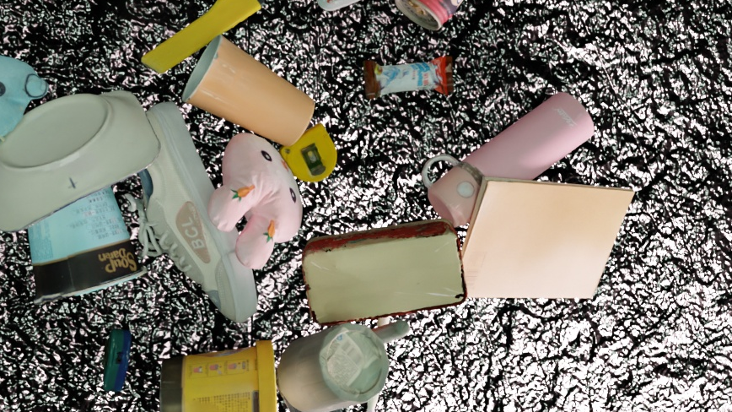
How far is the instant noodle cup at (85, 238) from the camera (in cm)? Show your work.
Edges: (31, 262), (129, 231)
True span across the line of sight ≈ 10.1 cm
Apparent span = √((129 − 31)² + (262 − 231)²) = 103 px
Focal length ≈ 770 px
Distance = focal length × true span / apparent span = 770 × 10.1 / 103 = 75.5 cm
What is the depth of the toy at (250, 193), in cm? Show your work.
Edges: (253, 134), (253, 269)
True span across the line of sight ≈ 13.6 cm
Apparent span = 269 − 134 = 135 px
Distance = focal length × true span / apparent span = 770 × 13.6 / 135 = 77.6 cm
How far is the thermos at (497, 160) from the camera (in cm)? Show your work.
Edges: (431, 205), (581, 104)
True span across the line of sight ≈ 20.8 cm
Apparent span = √((581 − 431)² + (205 − 104)²) = 181 px
Distance = focal length × true span / apparent span = 770 × 20.8 / 181 = 88.5 cm
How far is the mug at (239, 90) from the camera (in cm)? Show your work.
Edges: (196, 64), (310, 122)
True span across the line of sight ≈ 13.3 cm
Apparent span = √((310 − 196)² + (122 − 64)²) = 128 px
Distance = focal length × true span / apparent span = 770 × 13.3 / 128 = 80.0 cm
